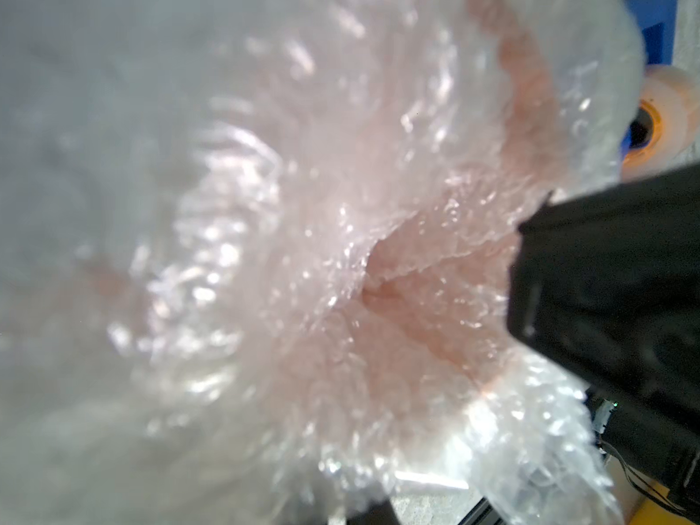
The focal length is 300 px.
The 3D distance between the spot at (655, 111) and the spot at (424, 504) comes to 10.9 inches.
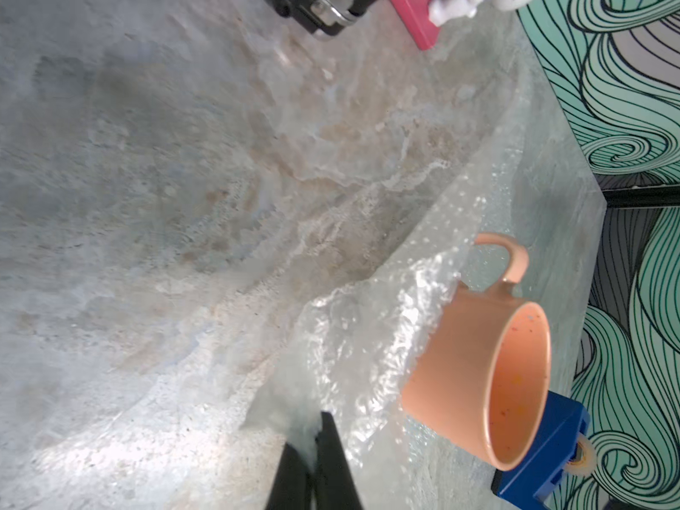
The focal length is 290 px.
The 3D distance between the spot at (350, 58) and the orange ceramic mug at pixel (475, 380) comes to 7.9 inches.
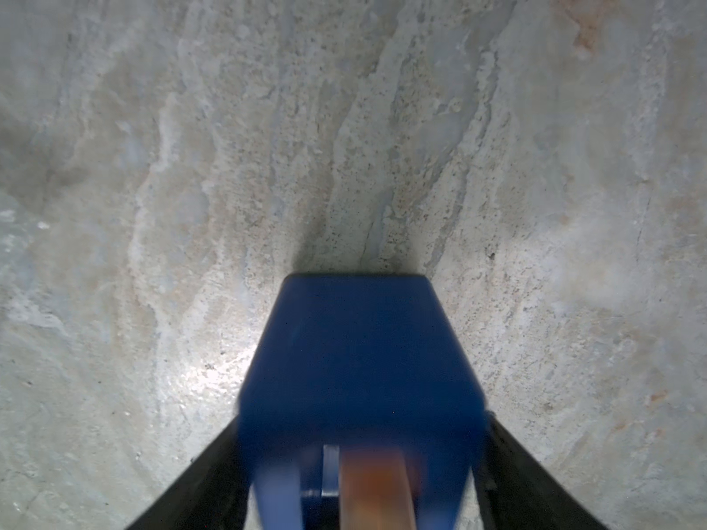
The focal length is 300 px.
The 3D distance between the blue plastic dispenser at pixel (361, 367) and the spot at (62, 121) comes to 5.2 inches.
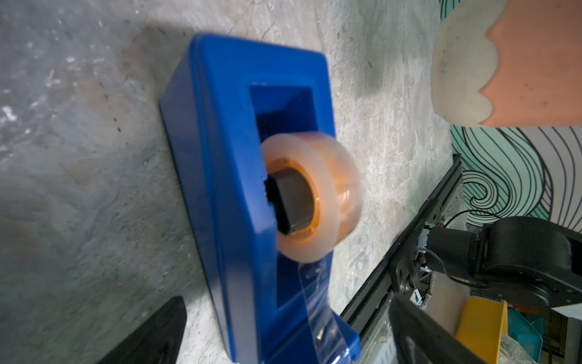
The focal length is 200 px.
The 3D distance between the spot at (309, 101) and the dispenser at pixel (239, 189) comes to 2.0 inches.
